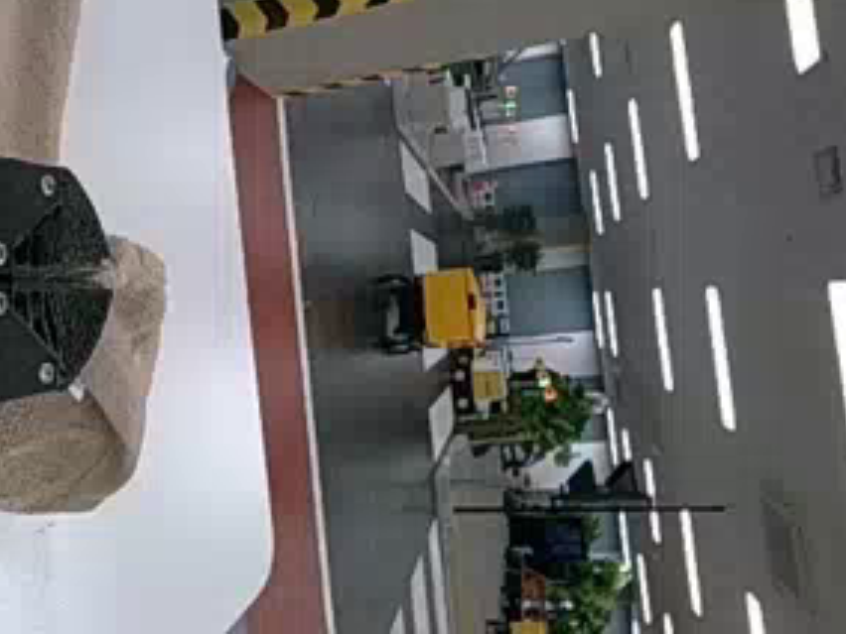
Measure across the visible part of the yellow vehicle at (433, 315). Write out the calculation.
Physical span: about 52.0 cm
Edges: (429, 274), (436, 345)
Span in the image = sqrt((436 - 429)^2 + (345 - 274)^2) = 71 px
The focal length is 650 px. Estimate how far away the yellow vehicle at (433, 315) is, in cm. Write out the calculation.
Distance from the camera = focal length * physical span / span in the image = 650 * 52.0 / 71 = 476.1 cm
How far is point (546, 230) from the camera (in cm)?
1308.2
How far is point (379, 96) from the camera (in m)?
5.98
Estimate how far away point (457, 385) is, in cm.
848.1
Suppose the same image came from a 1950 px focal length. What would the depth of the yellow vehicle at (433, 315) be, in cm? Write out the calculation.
Distance from the camera = focal length * physical span / span in the image = 1950 * 52.0 / 71 = 1428.2 cm
